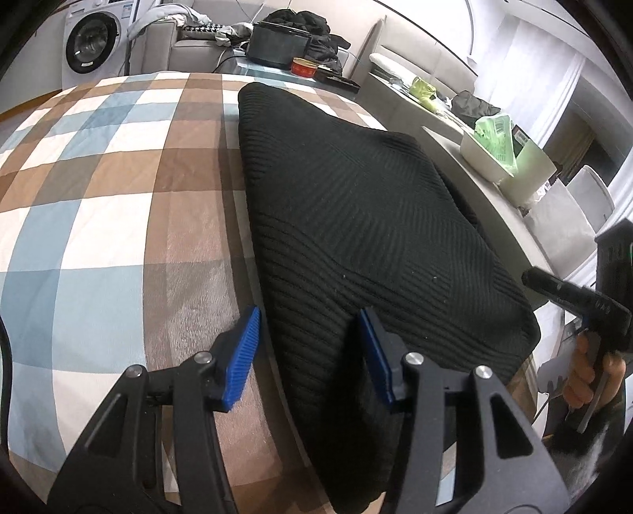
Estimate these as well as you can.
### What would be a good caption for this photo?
A two-jawed gripper with blue tips reaches toward a dark folded fabric item in a home-like room.

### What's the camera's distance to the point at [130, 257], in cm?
12.2

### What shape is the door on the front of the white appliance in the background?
Round

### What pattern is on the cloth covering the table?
A checked plaid pattern

